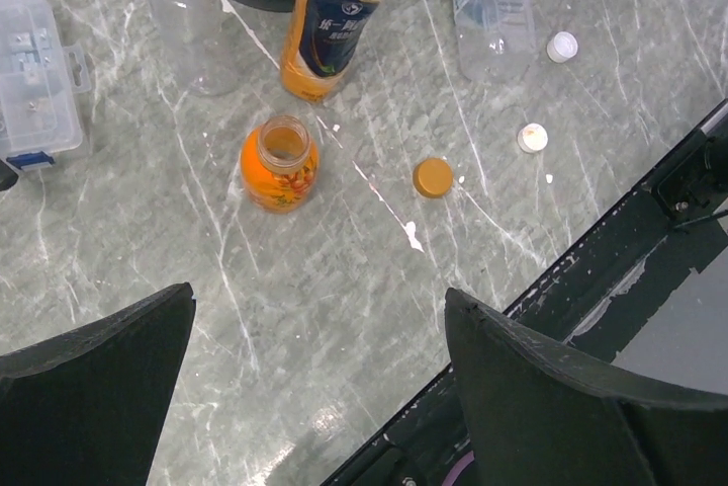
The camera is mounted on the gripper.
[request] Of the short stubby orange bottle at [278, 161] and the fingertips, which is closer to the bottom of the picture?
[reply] The fingertips.
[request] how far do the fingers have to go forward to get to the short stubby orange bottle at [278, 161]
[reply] Around 16.2 cm.
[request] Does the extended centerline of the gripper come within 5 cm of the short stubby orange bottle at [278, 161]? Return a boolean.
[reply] False
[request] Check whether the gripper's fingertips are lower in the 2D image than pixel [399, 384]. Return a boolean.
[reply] False.
